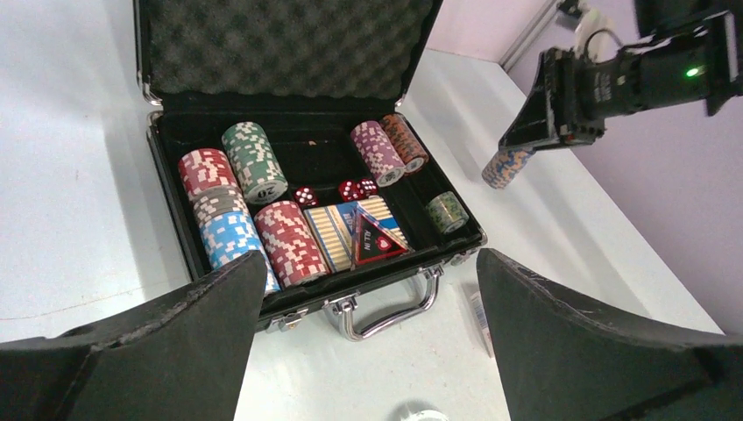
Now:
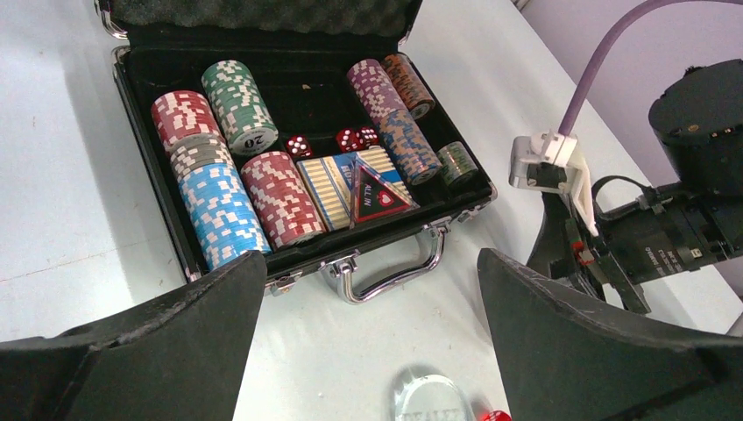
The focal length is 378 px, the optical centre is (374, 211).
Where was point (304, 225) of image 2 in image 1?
[310, 267]
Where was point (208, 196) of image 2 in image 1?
[226, 241]
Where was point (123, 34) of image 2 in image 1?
[159, 101]
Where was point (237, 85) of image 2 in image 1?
[252, 143]
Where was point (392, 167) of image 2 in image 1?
[389, 215]
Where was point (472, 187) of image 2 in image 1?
[464, 233]
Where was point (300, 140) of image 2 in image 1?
[306, 191]
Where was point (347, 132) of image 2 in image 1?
[348, 184]
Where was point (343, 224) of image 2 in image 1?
[344, 267]
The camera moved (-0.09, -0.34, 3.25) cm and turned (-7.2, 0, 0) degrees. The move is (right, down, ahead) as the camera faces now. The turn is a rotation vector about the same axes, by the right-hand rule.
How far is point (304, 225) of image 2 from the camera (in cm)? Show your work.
Same point in image 1: (310, 267)
Lens distortion: small
Without the rotation = (310, 267) rotated by (7.2, 0, 0) degrees = (311, 219)
Parallax in x = 311 - 304 = 7 px, too small to triangulate
Depth ≈ 25.6 cm
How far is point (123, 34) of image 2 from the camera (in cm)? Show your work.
Same point in image 1: (159, 101)
Lens distortion: small
Without the rotation = (159, 101) rotated by (7.2, 0, 0) degrees = (149, 47)
Parallax in x = 149 - 123 = 26 px
Pixels from centre = 149 - 374 = -225 px
Depth = (focal length * move right - pixels from centre * move ahead) / parallax = (378 * (-0.09) - (-225) * 3.25) / 26 = (-34.02 - (-731.25)) / 26 = 697.23 / 26 = 26.8 cm
